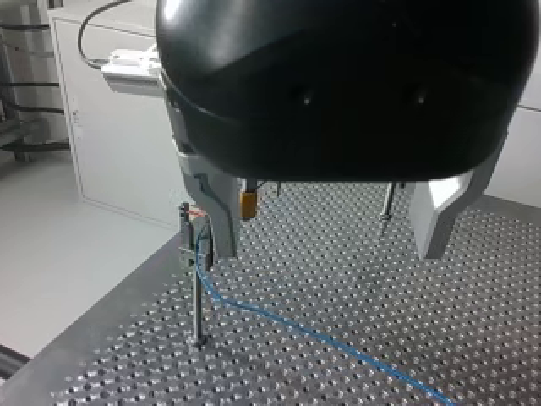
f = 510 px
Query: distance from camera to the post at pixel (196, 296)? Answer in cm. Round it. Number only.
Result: 52
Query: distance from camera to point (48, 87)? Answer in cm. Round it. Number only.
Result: 209
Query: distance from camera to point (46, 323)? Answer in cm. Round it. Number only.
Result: 150
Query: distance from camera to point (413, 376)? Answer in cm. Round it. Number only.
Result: 53
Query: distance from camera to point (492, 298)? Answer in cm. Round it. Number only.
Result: 64
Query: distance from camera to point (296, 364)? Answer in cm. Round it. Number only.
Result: 53
